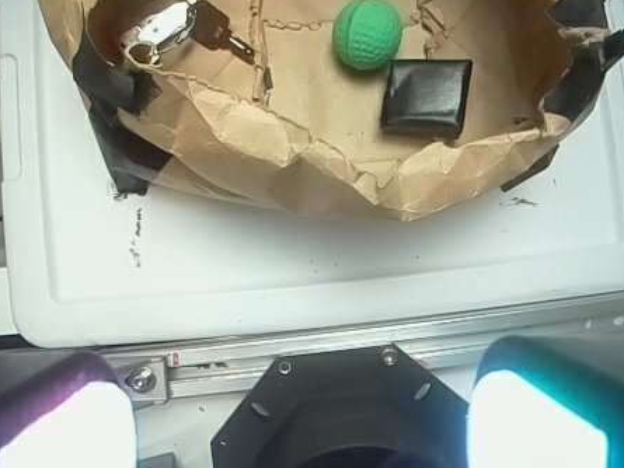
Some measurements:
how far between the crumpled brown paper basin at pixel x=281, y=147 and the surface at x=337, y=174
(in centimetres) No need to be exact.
About 2 cm, straight-line.
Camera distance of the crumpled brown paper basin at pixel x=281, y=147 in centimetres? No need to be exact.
The camera is 17 cm from the crumpled brown paper basin at pixel x=281, y=147.
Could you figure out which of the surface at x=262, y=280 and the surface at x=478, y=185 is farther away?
The surface at x=262, y=280 is more distant.
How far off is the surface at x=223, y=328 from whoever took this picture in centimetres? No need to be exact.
About 29 cm from the camera.
